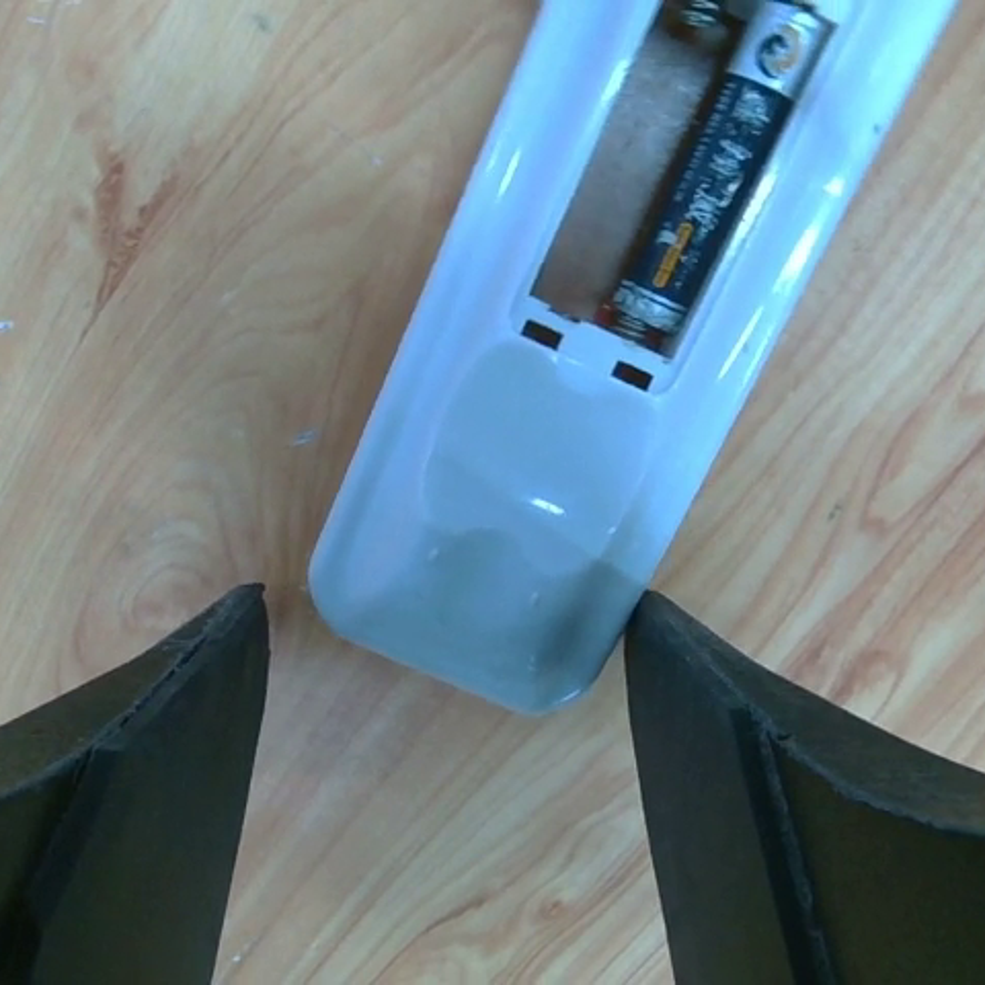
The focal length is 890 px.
How far is the white remote control at (x=532, y=555) from the end effector fingertips (inches)? Tell me briefly. The white remote control at (x=532, y=555) lies roughly 1.0 inches from the fingertips.
